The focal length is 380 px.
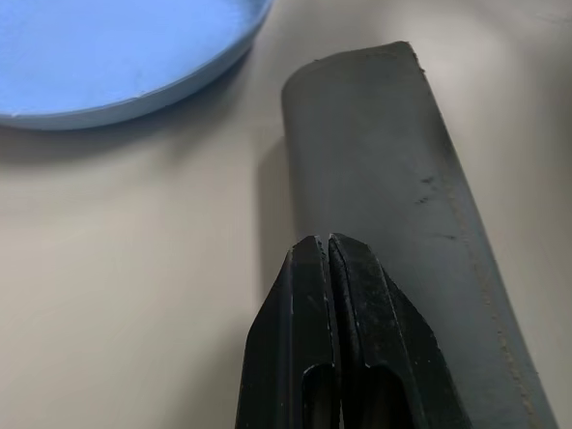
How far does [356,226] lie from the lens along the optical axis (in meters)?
0.111

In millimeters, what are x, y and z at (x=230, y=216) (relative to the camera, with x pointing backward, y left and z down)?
(-148, 21, 1)

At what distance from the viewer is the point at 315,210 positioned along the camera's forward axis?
0.118 meters

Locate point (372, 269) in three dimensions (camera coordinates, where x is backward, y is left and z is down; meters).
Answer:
(-0.078, -0.018, 0.011)

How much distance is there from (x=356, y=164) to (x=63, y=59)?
168 millimetres

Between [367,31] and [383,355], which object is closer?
[383,355]

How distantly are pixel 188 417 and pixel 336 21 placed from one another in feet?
0.652

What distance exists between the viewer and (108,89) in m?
0.180

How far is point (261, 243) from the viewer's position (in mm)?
142

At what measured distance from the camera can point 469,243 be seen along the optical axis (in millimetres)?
102

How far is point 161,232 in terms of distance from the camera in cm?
14.6

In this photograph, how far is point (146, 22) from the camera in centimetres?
20.8

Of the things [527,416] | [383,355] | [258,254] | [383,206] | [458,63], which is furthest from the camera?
[458,63]

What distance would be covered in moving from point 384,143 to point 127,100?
98 millimetres

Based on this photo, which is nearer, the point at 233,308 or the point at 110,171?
the point at 233,308

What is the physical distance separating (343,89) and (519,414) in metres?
0.107

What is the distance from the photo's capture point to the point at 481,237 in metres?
0.104

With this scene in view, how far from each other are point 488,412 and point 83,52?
0.227 meters

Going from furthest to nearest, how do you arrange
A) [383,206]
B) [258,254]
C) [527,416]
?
[258,254], [383,206], [527,416]

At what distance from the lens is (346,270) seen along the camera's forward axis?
0.076 meters

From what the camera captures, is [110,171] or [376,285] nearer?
[376,285]

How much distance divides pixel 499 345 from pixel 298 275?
53 millimetres

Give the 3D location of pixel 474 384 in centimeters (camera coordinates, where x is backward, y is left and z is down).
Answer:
(-8.4, -4.2, 3.8)
